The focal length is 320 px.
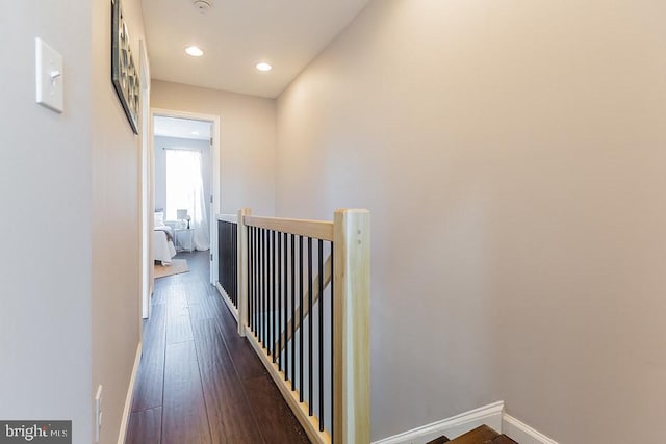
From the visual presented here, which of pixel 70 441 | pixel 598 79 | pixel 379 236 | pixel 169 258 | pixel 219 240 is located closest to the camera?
pixel 70 441

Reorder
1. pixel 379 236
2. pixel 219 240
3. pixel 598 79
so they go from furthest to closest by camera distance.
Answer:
1. pixel 219 240
2. pixel 379 236
3. pixel 598 79

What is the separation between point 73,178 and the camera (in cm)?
75

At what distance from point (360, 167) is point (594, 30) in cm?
156

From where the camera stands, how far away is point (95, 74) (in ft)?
2.89

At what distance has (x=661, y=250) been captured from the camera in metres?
0.97

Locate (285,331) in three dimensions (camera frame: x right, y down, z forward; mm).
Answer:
(-254, 586, 1708)

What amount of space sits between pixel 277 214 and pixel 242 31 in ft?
7.13

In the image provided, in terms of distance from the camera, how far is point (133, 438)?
1337 millimetres

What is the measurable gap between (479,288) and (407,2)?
1.75 metres

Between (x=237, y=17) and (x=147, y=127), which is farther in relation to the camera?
(x=147, y=127)

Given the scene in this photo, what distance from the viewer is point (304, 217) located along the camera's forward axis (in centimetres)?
348

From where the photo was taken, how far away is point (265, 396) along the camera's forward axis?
5.31 ft

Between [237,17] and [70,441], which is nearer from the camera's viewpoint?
[70,441]

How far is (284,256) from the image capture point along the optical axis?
1.66 meters

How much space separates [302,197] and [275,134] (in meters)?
1.24

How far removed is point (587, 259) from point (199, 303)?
3.13 metres

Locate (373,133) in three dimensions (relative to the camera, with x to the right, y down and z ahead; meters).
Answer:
(0.29, -0.64, 2.32)

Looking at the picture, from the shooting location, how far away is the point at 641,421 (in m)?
1.01

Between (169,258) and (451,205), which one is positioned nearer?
(451,205)

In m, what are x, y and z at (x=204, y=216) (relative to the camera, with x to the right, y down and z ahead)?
(-3.09, -0.13, 7.66)

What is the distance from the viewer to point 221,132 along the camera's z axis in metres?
3.98

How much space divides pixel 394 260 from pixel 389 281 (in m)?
0.15
